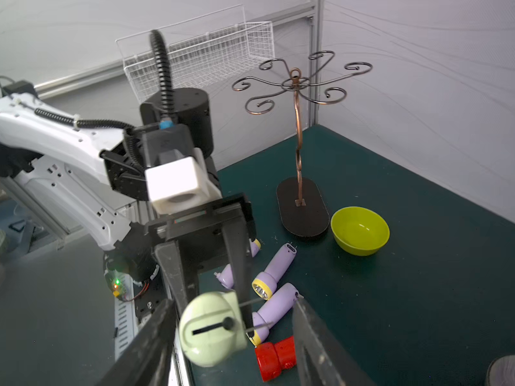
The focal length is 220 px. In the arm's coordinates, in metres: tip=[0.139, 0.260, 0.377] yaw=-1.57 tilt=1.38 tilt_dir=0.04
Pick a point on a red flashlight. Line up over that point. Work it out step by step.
Red flashlight: pixel (275, 355)
Going straight down, the gripper lands at: (244, 345)
Error right in the image ≈ 0.010 m
Error up in the image ≈ 0.081 m (measured parallel to the ground, though from here the point appears below the landing spot)
Image right, in the arm's axes = (cos(yaw), sin(yaw)) = (cos(-1.57), sin(-1.57)) = (0.001, -1.000)
Image up, in the arm's axes = (-sin(yaw), cos(yaw)) = (1.000, 0.001)
Move = error right · image right + error up · image up = 0.010 · (0.001, -1.000) + 0.081 · (1.000, 0.001) = (0.081, -0.010) m
Goal = tip + move = (0.139, 0.260) + (0.081, -0.010) = (0.220, 0.250) m
Distance to move = √(0.081² + (-0.010)²) = 0.082 m
Lined up to begin with (within 0.02 m)? 0.082 ≥ 0.02, so no
